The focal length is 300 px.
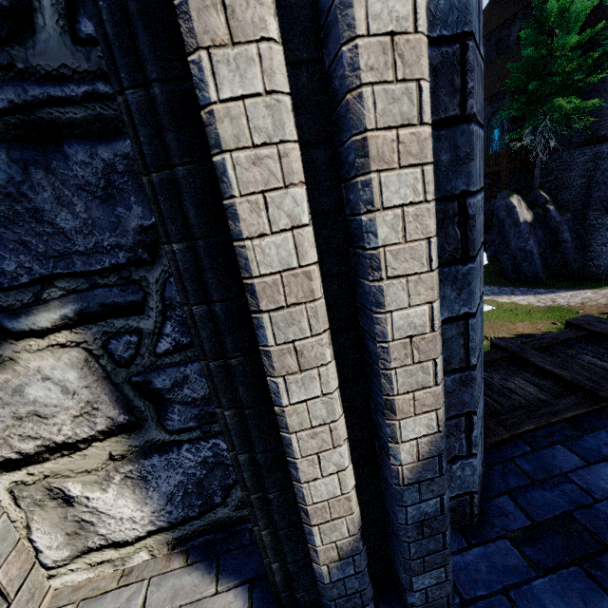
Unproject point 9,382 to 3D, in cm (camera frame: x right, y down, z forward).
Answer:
(-132, 35, 136)

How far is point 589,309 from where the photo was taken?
15.5m

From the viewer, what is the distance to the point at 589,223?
19.9 meters

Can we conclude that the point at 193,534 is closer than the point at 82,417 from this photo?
No

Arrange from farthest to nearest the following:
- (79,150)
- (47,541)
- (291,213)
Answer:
(47,541), (79,150), (291,213)

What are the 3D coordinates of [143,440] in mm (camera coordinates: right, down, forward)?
(-819, 697, 1555)

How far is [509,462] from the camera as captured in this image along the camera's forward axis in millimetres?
1939

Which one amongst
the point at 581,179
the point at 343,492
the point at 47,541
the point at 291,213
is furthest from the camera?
the point at 581,179

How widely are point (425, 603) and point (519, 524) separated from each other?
692 millimetres

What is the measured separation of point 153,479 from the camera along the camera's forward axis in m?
1.62

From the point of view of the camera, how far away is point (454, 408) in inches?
55.2

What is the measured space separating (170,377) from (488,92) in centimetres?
3549

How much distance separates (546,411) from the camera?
2.22 meters

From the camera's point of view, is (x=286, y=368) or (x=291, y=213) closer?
(x=291, y=213)

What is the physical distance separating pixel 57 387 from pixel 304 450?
1.21 metres

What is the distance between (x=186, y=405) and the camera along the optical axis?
5.08 ft

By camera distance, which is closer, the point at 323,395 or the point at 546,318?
the point at 323,395

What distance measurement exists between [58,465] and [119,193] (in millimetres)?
1362

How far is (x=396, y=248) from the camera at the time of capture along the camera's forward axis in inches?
33.1

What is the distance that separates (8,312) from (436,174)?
5.93ft

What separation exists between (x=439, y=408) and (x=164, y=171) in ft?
3.68

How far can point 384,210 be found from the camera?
2.64 feet

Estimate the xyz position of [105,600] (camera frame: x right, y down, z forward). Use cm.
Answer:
(-104, 156, 160)
